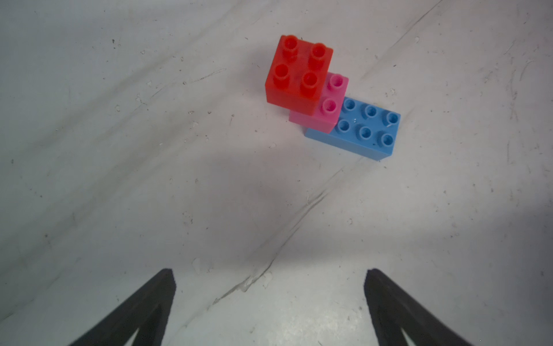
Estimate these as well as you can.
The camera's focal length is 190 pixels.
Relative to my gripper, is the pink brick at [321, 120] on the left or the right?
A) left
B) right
B) right

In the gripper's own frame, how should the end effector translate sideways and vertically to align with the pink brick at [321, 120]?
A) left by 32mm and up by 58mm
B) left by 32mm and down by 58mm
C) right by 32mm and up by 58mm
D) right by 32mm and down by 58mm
C) right by 32mm and up by 58mm

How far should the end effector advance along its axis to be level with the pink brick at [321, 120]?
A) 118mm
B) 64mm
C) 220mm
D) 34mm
B) 64mm

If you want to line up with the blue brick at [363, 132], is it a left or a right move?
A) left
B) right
B) right

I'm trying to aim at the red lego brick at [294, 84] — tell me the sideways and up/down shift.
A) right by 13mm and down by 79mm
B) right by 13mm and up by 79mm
B) right by 13mm and up by 79mm

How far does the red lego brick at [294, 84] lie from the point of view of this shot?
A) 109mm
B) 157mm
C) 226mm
A) 109mm

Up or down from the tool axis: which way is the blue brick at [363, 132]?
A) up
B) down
A) up

